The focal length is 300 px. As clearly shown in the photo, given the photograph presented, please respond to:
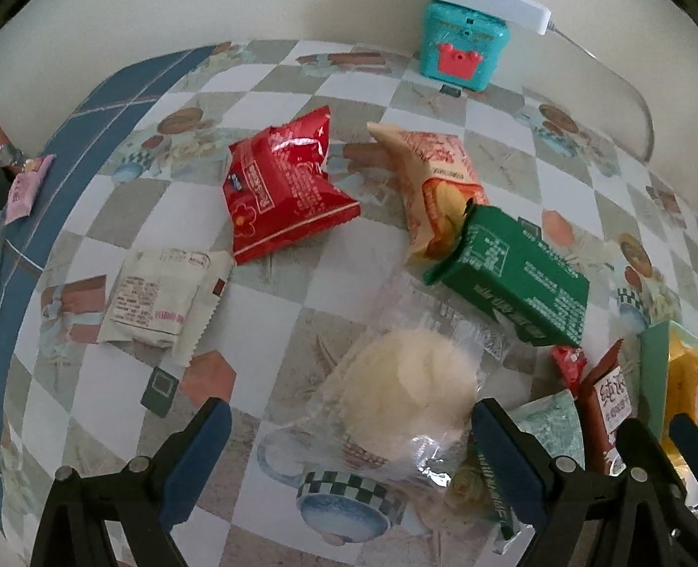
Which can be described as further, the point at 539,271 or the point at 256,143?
the point at 256,143

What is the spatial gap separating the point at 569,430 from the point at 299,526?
0.460 feet

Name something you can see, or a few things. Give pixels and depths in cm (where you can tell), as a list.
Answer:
- red packet [282,194]: 14.3 cm
- orange-cream packet [430,185]: 14.4 cm
- clear-wrapped pale round cake [408,397]
- green carton [514,278]: 10.8 cm
- white packet [159,298]: 13.6 cm

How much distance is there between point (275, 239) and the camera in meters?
0.155

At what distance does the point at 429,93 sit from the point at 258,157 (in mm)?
194

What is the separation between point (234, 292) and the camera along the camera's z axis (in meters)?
0.158

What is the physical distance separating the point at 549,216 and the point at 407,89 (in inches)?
6.70

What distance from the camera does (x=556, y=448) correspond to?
97 millimetres

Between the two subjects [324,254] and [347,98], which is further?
[347,98]

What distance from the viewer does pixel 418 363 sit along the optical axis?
4.08 inches

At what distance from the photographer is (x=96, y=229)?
178 millimetres

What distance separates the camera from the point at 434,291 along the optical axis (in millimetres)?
114

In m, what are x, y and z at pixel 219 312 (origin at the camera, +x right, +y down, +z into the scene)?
(-0.070, 0.015, 0.153)

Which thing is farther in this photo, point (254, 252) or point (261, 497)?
point (254, 252)

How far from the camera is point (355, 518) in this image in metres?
0.112

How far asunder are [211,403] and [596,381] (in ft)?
0.597

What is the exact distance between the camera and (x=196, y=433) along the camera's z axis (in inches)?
2.94

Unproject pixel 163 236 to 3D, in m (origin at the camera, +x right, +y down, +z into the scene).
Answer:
(-0.122, -0.034, 0.173)
